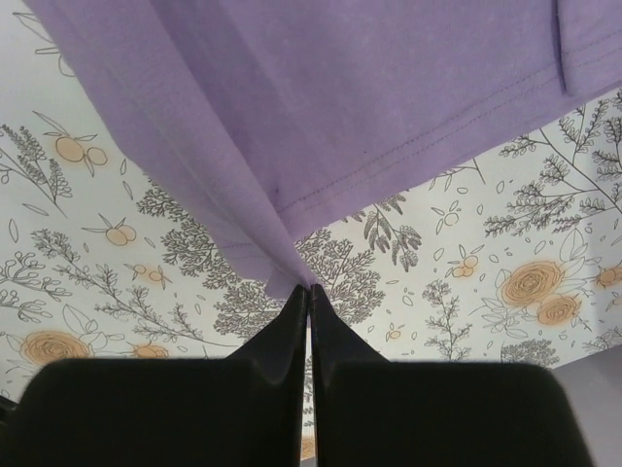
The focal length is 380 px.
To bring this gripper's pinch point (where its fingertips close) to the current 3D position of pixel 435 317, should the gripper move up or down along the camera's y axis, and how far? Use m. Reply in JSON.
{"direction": "down", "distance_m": 0.034}

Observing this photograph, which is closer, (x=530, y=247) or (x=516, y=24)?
(x=516, y=24)

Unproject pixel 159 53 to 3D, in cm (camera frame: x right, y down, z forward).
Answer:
(-5.6, -6.9, 14.1)

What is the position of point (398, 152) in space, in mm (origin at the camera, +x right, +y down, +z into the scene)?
(41, -40, 180)

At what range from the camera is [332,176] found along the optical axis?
18.4 centimetres

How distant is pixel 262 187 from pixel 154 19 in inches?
3.06

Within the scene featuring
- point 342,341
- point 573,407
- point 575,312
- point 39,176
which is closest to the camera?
point 342,341

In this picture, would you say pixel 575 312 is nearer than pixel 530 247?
No

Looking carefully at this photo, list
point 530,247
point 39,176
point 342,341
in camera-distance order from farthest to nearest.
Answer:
point 530,247, point 39,176, point 342,341

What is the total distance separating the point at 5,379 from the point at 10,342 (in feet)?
0.13

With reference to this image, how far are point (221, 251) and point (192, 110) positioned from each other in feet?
0.26

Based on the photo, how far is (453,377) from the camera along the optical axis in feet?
0.11

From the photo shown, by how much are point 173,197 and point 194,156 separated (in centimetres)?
3.1

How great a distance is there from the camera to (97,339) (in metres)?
0.23

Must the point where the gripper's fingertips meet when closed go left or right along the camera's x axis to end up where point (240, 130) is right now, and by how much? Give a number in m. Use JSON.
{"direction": "left", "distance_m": 0.029}

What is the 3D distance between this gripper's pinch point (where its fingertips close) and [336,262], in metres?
0.07

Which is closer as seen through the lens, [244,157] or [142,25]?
[142,25]

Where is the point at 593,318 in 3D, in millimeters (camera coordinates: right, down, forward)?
(203, 58, 272)

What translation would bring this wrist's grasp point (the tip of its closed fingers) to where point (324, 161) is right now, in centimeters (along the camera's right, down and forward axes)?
(0.7, -5.5, 3.0)

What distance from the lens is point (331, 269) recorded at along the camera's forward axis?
220 mm

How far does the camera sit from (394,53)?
15.4cm

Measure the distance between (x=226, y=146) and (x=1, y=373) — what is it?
0.732 feet

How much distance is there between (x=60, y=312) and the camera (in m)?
0.22

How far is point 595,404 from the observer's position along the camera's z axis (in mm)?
303

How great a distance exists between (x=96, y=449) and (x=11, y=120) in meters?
0.18

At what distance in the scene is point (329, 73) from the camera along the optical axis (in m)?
0.16

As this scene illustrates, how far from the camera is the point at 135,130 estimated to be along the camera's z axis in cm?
15.8
